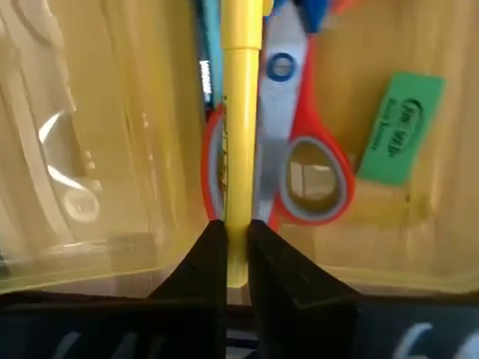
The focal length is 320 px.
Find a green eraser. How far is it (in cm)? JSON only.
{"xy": [399, 128], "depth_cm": 13.1}
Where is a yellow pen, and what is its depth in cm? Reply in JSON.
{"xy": [240, 91], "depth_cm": 8.8}
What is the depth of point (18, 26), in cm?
17.6
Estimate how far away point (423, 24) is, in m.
0.127
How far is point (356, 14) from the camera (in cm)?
13.2
